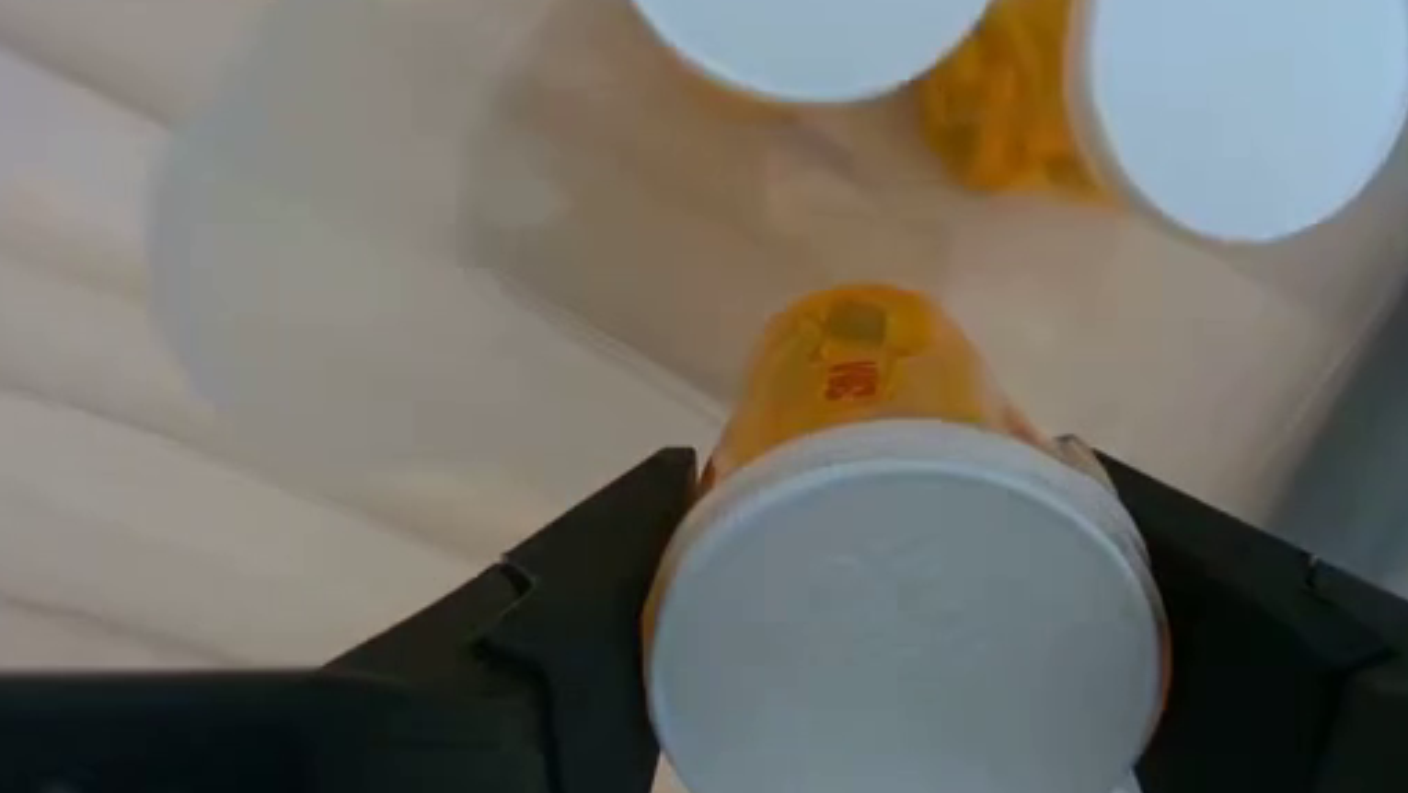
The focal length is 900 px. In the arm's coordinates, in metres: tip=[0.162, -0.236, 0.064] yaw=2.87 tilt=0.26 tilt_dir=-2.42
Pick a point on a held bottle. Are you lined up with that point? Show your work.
Held bottle: pixel (898, 587)
Where the gripper would land: (891, 478)
Error right in the picture ~ -0.009 m
Error up in the picture ~ 0.003 m
Picture right, in the arm's axes = (cos(yaw), sin(yaw)) = (cos(2.87), sin(2.87)) = (-0.963, 0.268)
Picture up, in the arm's axes = (-sin(yaw), cos(yaw)) = (-0.268, -0.963)
Move = error right * picture right + error up * picture up = -0.009 * (-0.963, 0.268) + 0.003 * (-0.268, -0.963) = (0.008, -0.005) m
Goal = tip + move = (0.162, -0.236) + (0.008, -0.005) = (0.170, -0.241) m
Distance to move = sqrt(0.008**2 + (-0.005)**2) = 0.009 m
Lined up (within 0.02 m)? 0.009 < 0.02, so yes
